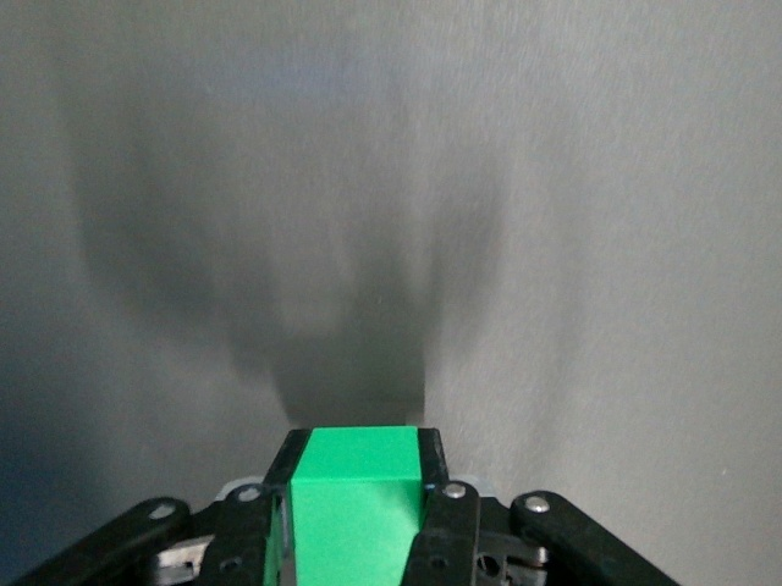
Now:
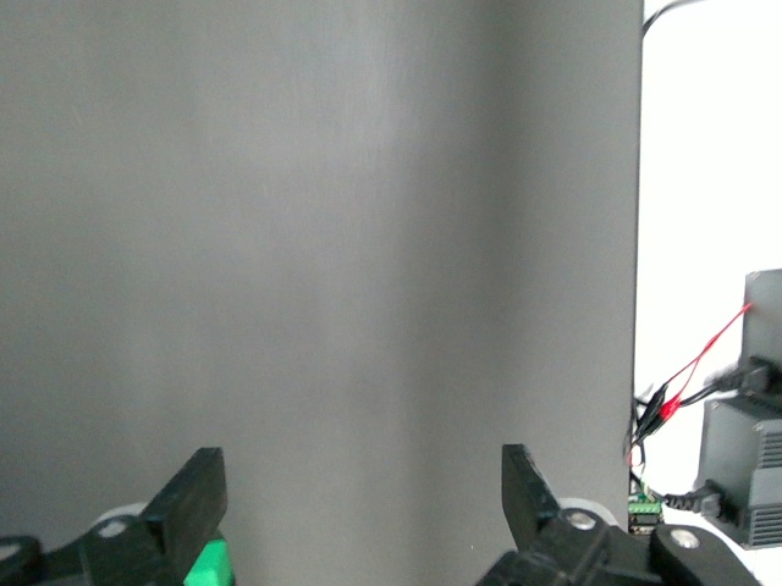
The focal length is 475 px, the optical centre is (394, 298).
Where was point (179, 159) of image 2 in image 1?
out of view
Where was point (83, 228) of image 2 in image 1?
out of view
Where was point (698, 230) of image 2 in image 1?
out of view
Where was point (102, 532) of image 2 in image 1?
on the gripper
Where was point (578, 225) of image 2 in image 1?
out of view
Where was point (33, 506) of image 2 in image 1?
[99, 283]
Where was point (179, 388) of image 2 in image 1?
[446, 34]
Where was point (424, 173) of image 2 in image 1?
out of view
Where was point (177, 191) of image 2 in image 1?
out of view
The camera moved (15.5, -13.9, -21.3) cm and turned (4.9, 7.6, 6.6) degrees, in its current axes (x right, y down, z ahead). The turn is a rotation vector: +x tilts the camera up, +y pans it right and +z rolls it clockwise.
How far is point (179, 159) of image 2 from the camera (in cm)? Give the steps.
In image 1: out of view, so can't triangulate
Depth ≈ 33.9 cm
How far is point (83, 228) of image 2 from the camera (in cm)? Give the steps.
In image 1: out of view, so can't triangulate
Depth ≈ 33.7 cm
